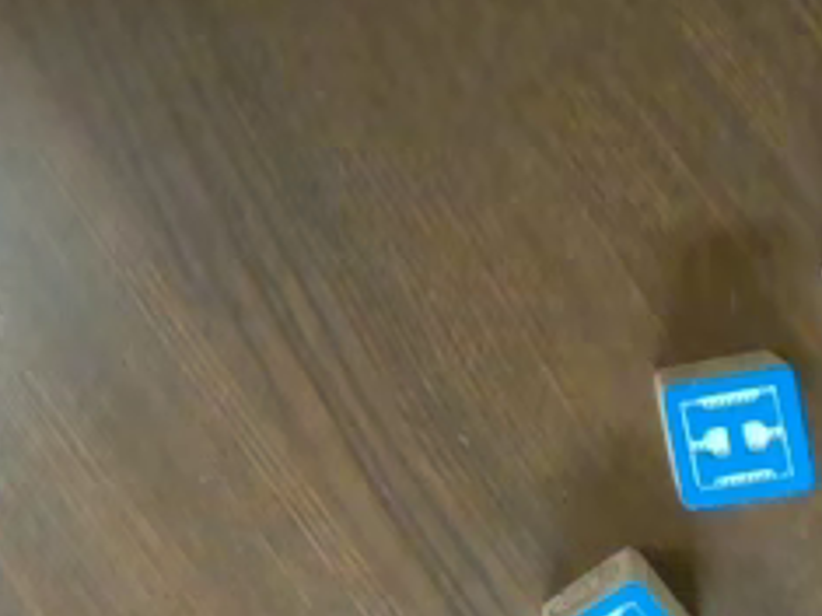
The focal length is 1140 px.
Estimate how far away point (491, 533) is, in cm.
30.9
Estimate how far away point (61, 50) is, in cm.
32.3
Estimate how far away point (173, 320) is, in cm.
32.3
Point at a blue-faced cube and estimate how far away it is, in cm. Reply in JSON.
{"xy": [739, 446], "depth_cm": 26.3}
